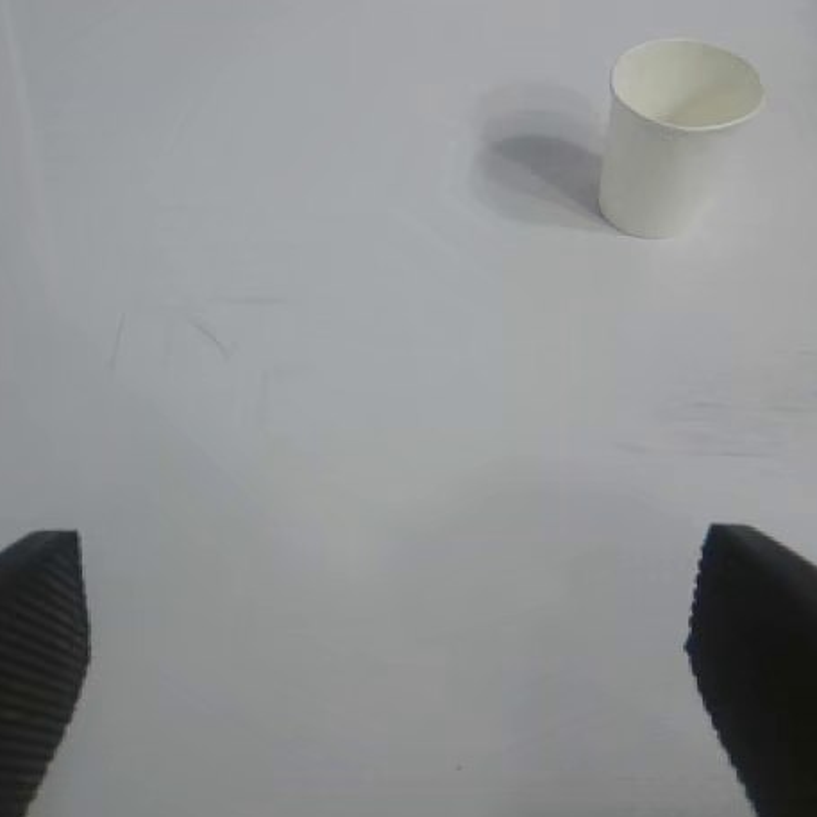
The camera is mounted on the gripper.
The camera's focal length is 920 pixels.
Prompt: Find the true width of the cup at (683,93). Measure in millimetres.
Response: ~64 mm

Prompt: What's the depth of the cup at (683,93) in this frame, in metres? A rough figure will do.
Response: ~0.50 m

